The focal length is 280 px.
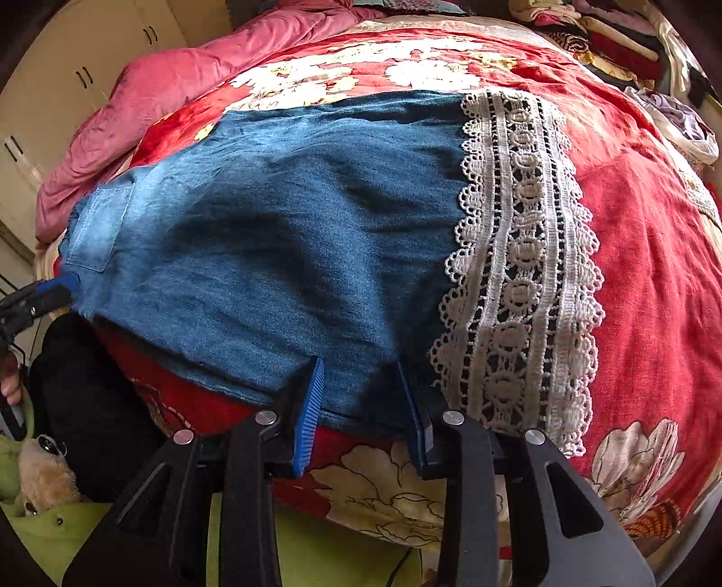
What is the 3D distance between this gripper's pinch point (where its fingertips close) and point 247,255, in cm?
8.4

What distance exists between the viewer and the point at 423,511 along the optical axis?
99 millimetres

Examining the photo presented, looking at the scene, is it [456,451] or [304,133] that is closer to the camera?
[456,451]

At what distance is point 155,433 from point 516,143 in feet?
1.15

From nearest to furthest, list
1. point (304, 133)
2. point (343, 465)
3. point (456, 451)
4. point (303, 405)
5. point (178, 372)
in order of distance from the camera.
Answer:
point (456, 451), point (303, 405), point (343, 465), point (178, 372), point (304, 133)

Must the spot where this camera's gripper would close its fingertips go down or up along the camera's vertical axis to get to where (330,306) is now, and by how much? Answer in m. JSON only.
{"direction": "up", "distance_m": 0.032}

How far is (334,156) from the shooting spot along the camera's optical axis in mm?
149

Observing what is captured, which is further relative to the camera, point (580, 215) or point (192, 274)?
point (192, 274)

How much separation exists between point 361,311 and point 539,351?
0.07m

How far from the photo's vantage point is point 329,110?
188 mm

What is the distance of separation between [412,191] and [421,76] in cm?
21.4

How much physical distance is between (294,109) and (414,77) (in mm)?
141

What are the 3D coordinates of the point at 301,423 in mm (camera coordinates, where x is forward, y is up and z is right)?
(77, -39, -18)

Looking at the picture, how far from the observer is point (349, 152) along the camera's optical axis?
14.9 centimetres

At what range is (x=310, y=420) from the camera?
0.09 meters

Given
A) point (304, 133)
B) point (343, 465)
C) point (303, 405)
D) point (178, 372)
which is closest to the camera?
point (303, 405)

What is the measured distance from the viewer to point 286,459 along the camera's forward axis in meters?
0.06

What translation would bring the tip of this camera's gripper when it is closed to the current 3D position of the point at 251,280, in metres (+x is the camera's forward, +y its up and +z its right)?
(0.002, 0.045, -0.055)

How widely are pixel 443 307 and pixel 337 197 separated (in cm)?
7.7

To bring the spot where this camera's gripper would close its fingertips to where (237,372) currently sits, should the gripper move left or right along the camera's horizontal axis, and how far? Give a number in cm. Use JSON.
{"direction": "left", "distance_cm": 5.8}

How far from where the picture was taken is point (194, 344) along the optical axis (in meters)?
0.13

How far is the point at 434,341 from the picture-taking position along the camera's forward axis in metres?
0.11

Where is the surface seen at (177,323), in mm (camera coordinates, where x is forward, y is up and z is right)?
(132, -15, -103)

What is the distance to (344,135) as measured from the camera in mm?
160

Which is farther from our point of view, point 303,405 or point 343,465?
point 343,465

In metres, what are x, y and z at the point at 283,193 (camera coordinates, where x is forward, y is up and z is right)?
(0.145, 0.058, -0.043)

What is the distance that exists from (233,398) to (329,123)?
0.19 m
